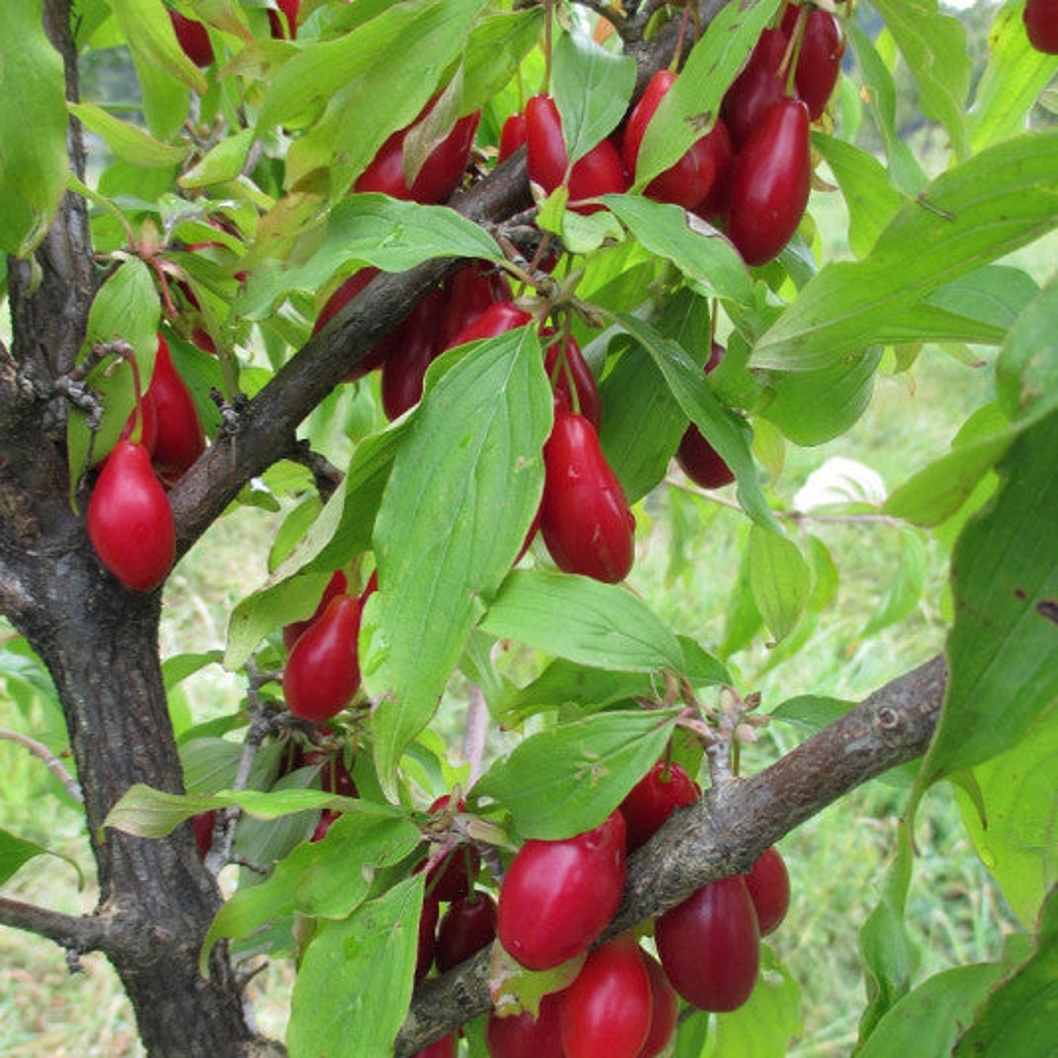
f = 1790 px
**How long is it, the green leaf at column 453, row 523? Tell me briefly.**
About 6.8 cm.

**How long is the cluster of red berries at column 145, row 481 in reality? Tell me briefly.**
4.0 cm.

**Give me the width of the small twig at column 317, row 469, please. Answer in a sentence.**
It's about 0.4 cm across.

**The elongated red fruit at column 584, row 505 width? Tell me briefly.**
The elongated red fruit at column 584, row 505: about 1.3 cm.

**Let's figure out how wide the tree branch at column 728, row 831 is. Tell me briefly.**
Roughly 1.2 cm.

**Report the depth value at the small twig at column 317, row 469. Tell me briefly.**
Roughly 31.2 cm from the viewpoint.

